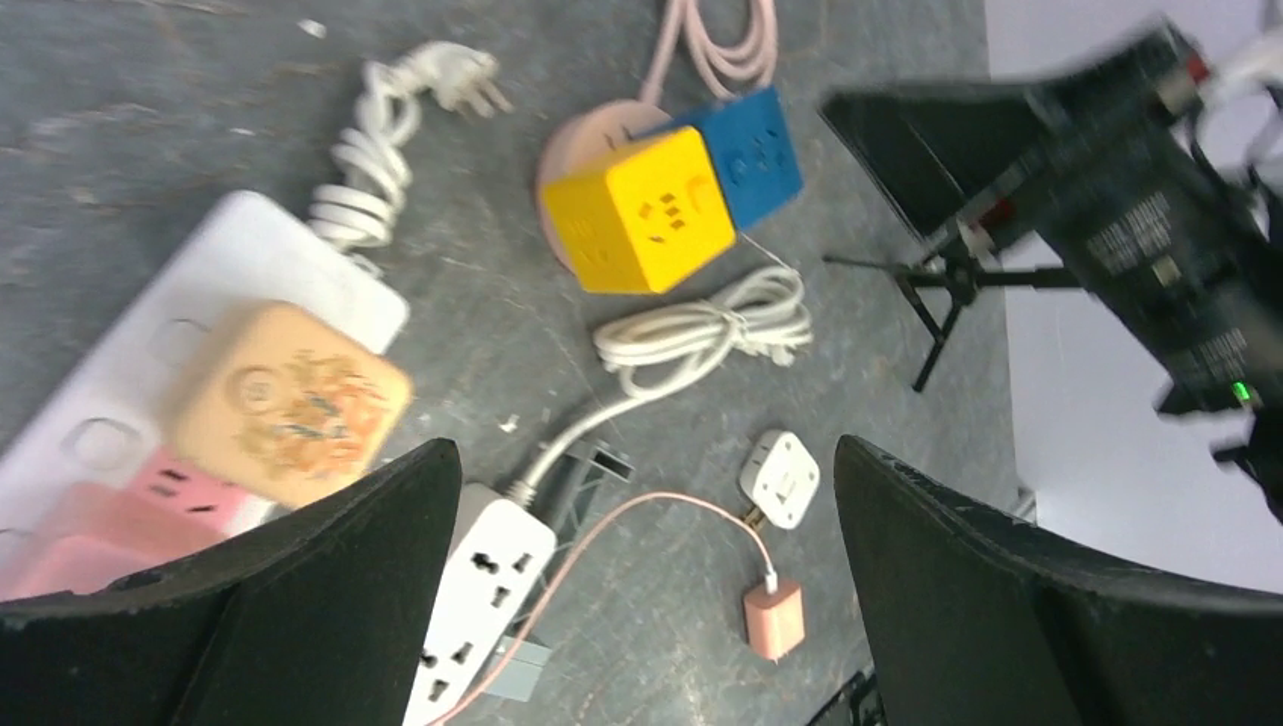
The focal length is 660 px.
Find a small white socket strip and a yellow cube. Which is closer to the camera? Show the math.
Small white socket strip: pixel (781, 469), depth ≈ 47.4 cm
Yellow cube: pixel (639, 215), depth ≈ 28.6 cm
Comparison: 28.6 < 47.4
Closer: yellow cube
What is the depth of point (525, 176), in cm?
34.5
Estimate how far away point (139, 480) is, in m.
0.227
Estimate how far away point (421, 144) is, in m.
0.309
